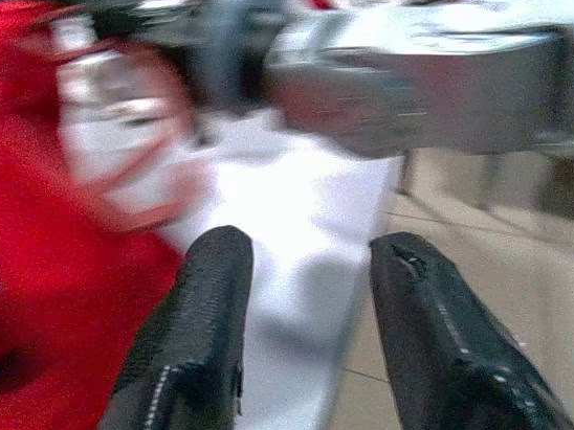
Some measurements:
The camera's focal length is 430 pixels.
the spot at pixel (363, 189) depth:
325 mm.
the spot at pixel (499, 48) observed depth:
140 mm.
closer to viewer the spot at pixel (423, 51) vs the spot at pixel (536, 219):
The spot at pixel (423, 51).
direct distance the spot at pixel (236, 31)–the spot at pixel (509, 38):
102 mm.
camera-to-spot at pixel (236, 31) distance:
176 mm.
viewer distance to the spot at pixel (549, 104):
151 mm.
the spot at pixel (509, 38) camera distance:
142 mm.
